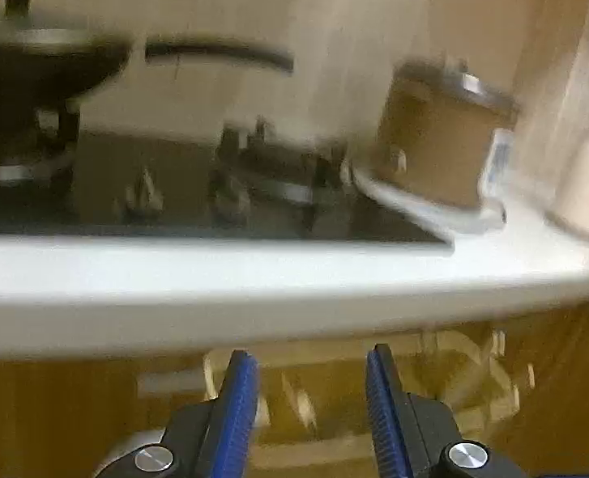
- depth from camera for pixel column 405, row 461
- roughly 81 millimetres
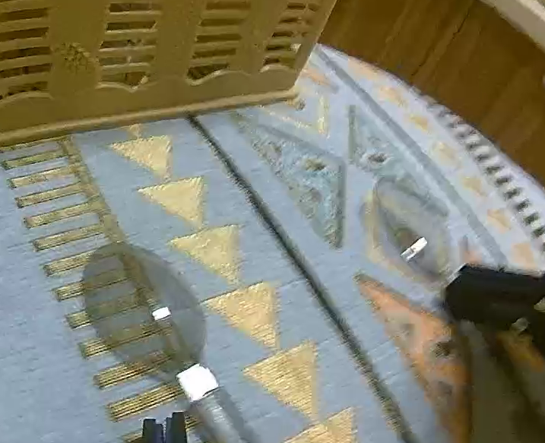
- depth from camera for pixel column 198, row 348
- roughly 142 millimetres
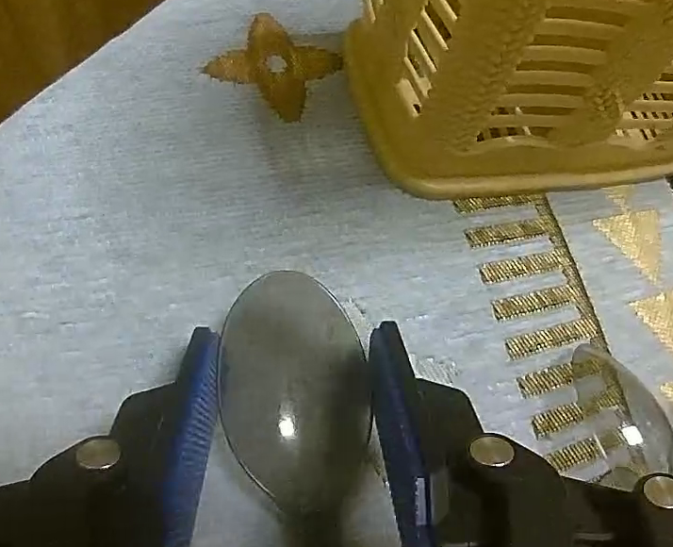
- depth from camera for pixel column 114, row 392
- roughly 124 millimetres
